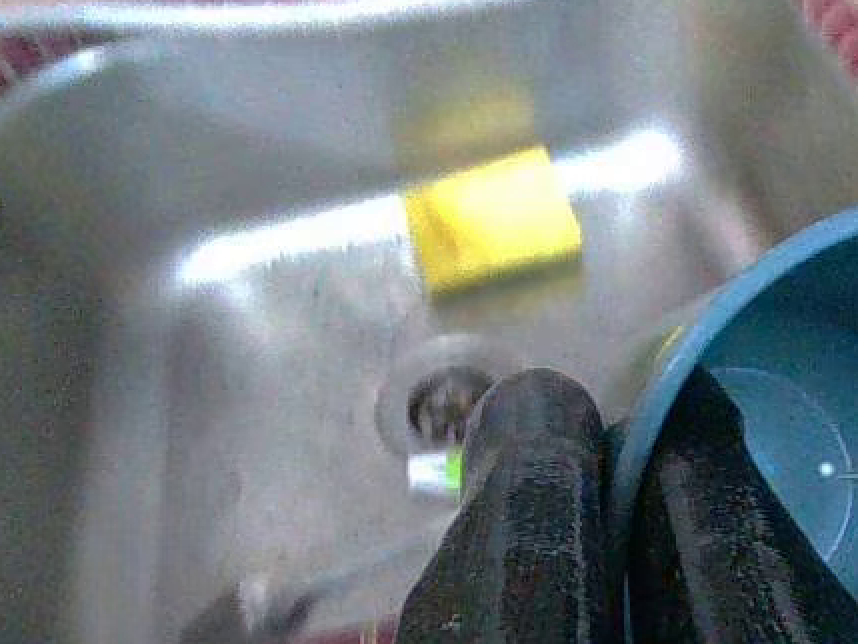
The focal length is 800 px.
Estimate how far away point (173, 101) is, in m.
0.413
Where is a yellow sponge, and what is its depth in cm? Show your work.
Location: (497, 219)
Edges: (417, 247), (565, 198)
Size in the image = sqrt((565 - 417)^2 + (247 - 198)^2) = 156 px
Real size ≈ 9.1 cm
Distance = focal length * real size / size in the image = 800 * 9.1 / 156 = 46.7 cm
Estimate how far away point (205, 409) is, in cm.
44.2
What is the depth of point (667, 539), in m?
0.067
